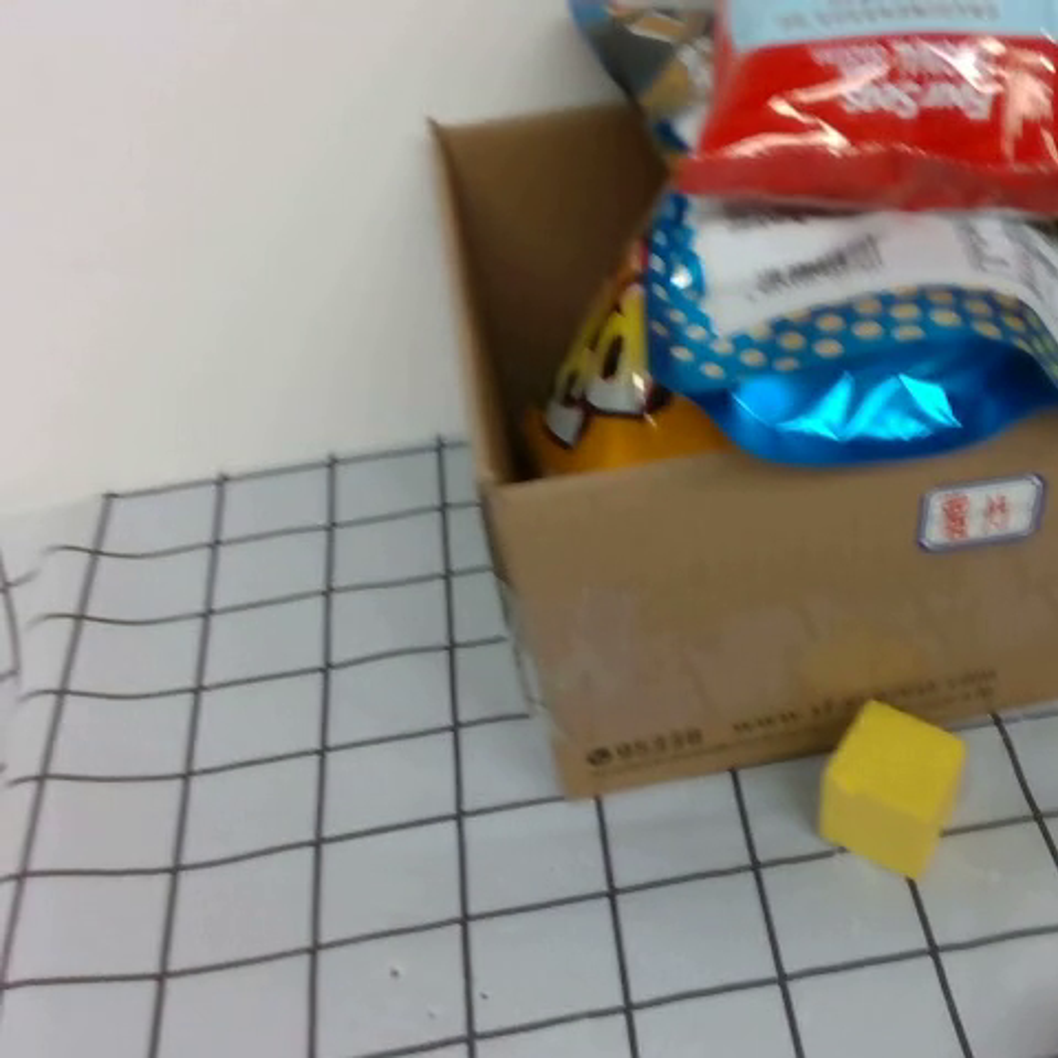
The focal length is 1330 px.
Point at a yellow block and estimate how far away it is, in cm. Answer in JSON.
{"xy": [893, 785], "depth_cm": 42.5}
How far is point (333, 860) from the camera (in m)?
0.462
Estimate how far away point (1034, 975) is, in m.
0.416
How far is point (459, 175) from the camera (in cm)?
52.6
